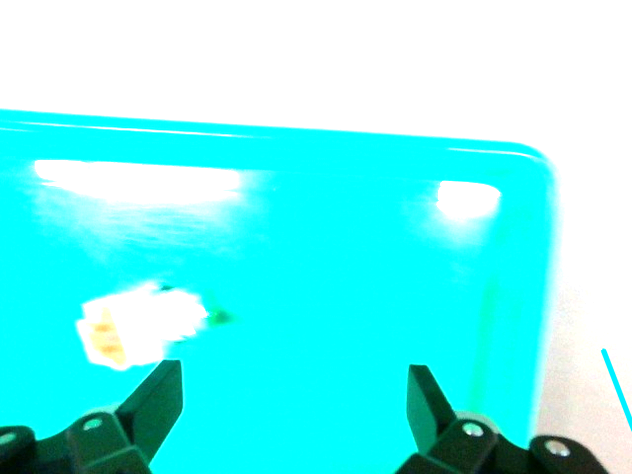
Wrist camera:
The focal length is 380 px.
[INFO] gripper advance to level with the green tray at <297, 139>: 4 cm.
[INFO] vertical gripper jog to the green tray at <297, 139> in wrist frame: 11 cm up.
